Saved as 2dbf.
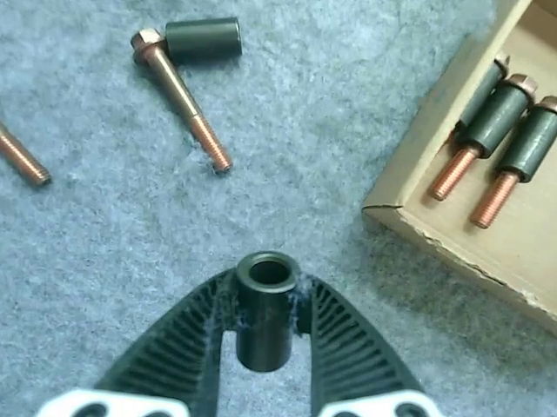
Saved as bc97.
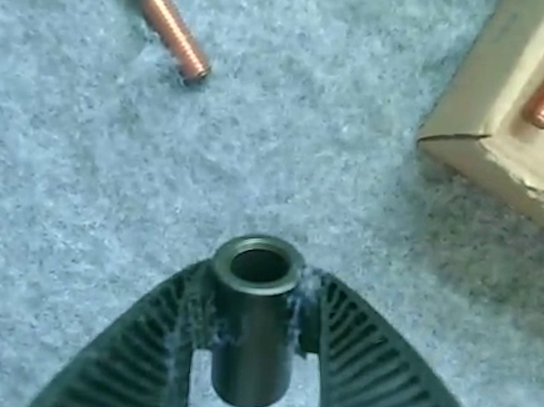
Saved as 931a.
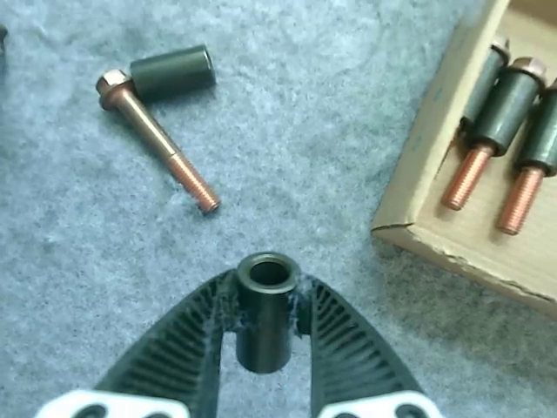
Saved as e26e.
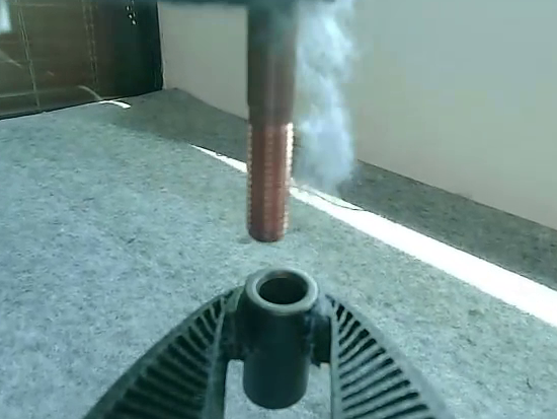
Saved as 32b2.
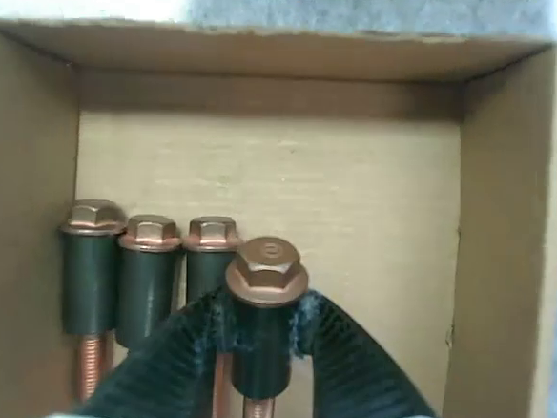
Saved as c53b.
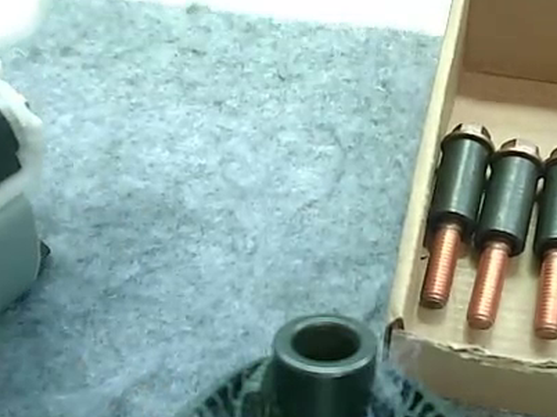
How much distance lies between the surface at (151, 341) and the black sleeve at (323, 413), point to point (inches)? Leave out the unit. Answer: 4.8
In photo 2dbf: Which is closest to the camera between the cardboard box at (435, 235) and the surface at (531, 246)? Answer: cardboard box at (435, 235)
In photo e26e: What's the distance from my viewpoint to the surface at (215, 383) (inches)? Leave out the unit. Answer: 3.7
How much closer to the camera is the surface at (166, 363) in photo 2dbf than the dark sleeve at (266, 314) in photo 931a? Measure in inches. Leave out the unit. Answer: 1.0
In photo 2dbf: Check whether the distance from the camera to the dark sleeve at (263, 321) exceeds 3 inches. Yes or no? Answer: yes
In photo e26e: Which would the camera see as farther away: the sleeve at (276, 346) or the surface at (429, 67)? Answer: surface at (429, 67)
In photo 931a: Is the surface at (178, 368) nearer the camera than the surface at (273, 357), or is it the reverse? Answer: surface at (178, 368)
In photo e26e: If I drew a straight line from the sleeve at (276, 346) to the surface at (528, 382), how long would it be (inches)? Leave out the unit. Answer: 9.2
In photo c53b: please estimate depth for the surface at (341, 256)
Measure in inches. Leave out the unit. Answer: 9.0
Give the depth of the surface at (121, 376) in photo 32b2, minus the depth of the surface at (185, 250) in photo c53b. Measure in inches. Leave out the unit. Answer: -6.0
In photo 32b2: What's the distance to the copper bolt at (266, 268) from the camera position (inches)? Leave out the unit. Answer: 4.4
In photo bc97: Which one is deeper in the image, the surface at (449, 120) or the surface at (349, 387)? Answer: surface at (449, 120)
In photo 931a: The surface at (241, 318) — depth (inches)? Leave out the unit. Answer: 4.6
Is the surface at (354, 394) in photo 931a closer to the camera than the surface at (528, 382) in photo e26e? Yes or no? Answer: yes
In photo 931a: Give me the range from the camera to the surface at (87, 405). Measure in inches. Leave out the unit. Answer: 2.7
